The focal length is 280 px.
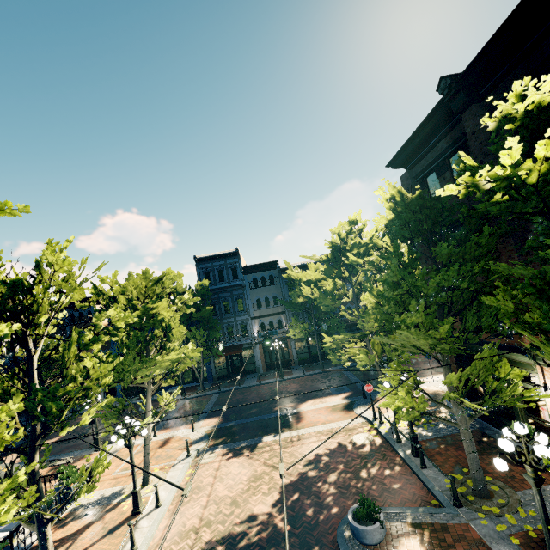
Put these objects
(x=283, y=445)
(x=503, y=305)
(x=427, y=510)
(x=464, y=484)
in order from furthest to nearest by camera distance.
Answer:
(x=283, y=445) → (x=464, y=484) → (x=427, y=510) → (x=503, y=305)

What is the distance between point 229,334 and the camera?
31.6 metres

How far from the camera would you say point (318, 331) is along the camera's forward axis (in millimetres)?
31344

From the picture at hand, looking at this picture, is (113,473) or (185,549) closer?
(185,549)

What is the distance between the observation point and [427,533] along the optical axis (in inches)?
310

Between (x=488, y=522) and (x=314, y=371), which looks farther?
(x=314, y=371)

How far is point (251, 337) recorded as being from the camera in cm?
3139

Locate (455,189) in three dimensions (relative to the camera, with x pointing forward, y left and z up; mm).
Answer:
(5562, -3659, 1730)

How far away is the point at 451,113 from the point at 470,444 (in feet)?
40.5

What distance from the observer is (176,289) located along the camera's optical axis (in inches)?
541

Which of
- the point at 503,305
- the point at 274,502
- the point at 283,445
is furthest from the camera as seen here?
the point at 283,445

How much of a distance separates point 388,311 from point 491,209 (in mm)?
5191

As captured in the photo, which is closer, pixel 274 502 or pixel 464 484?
pixel 464 484

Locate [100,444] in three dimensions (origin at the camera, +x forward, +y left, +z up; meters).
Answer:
(17.81, 11.33, -10.99)

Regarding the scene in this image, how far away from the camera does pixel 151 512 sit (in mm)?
10891

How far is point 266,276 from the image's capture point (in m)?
32.4

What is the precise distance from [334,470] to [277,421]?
21.1ft

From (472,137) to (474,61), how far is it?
7.88ft

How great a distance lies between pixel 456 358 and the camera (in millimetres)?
13922

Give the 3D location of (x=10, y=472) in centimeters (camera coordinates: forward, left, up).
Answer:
(700, 672, -502)

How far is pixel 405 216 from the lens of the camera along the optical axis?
9.25m

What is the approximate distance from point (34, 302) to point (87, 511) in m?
10.8

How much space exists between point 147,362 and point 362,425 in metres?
11.6
